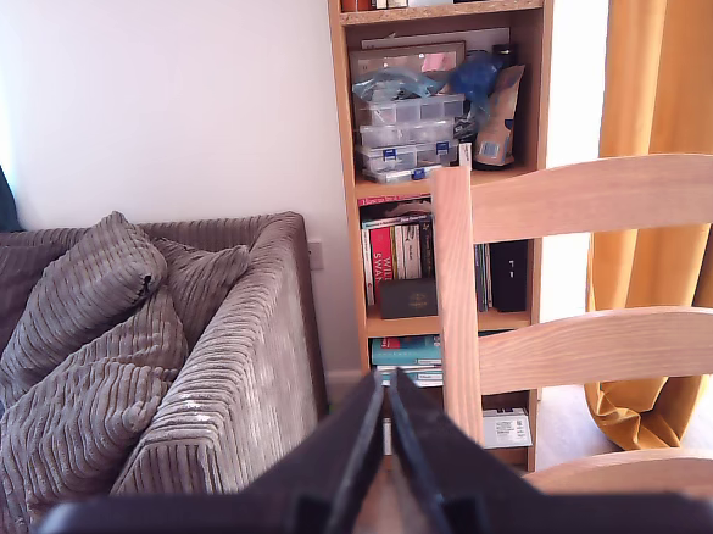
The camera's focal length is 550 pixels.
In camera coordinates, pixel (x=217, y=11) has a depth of 1294 millimeters.
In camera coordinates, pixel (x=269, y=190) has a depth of 1453 millimeters.
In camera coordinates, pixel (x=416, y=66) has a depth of 1207 millimeters.
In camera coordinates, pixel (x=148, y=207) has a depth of 1478 millimeters.
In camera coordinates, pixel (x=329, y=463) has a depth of 88 millimeters.
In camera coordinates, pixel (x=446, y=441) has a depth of 94 millimeters.
